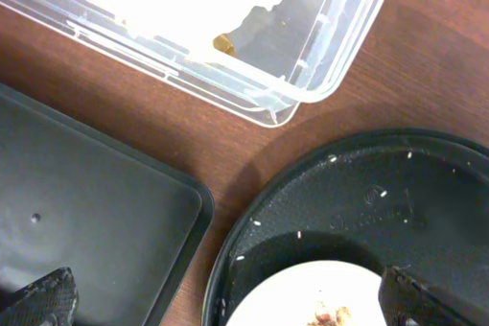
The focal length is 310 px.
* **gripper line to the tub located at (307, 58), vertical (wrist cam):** 4.2 centimetres up
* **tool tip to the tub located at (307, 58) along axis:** 23.7 centimetres
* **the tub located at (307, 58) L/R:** Right
